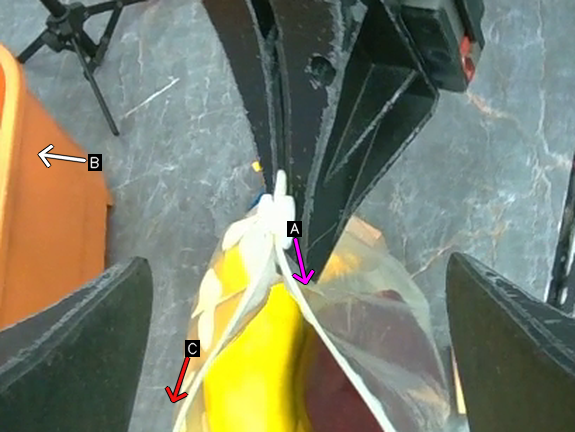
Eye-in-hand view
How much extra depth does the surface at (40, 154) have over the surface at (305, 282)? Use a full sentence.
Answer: Taking the surface at (305, 282) as the reference, the surface at (40, 154) is farther away by 23 centimetres.
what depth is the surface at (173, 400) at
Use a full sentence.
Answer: From the viewpoint of this photo, the surface at (173, 400) is 46 centimetres away.
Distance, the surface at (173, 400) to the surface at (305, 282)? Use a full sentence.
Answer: From the surface at (173, 400) to the surface at (305, 282) it is 30 centimetres.
